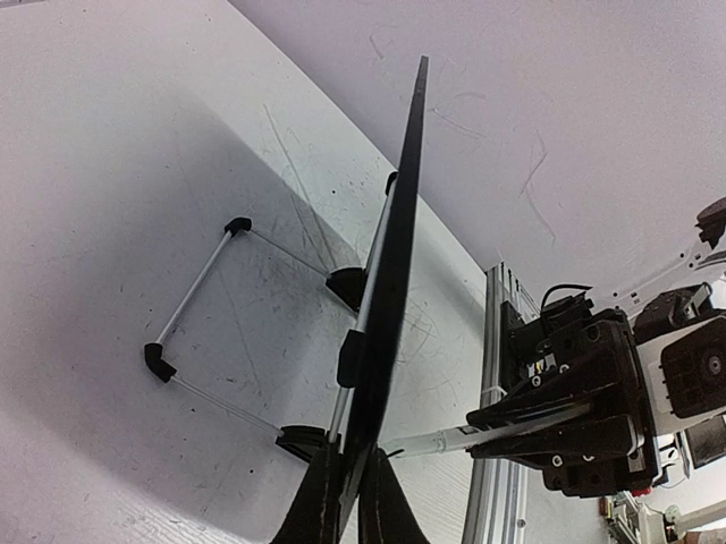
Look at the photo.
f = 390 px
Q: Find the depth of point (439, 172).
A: It's about 25.0 inches away.
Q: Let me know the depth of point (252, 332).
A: Estimated at 10.9 inches.
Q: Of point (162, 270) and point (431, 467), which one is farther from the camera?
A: Point (431, 467) is further.
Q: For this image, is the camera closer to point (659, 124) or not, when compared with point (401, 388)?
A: nope
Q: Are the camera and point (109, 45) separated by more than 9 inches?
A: yep
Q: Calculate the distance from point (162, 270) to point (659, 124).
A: Roughly 28.3 inches in a straight line.
